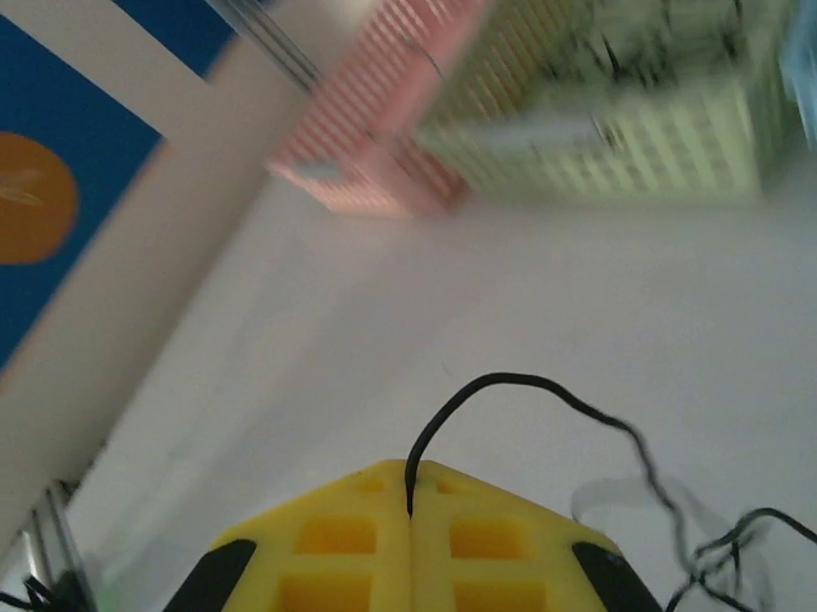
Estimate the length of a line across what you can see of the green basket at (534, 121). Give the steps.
Real size ≈ 20.9 cm
Opposite edges: (435, 101), (787, 101)
Size in pixels = 787 − 435 = 352 px
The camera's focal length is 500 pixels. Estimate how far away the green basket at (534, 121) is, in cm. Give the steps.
Depth = focal length × real size / size in pixels = 500 × 20.9 / 352 = 29.7 cm
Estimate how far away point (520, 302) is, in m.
0.323
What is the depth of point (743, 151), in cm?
23.3
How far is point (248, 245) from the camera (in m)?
0.665
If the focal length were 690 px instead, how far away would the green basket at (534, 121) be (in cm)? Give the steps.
Depth = focal length × real size / size in pixels = 690 × 20.9 / 352 = 41.0 cm
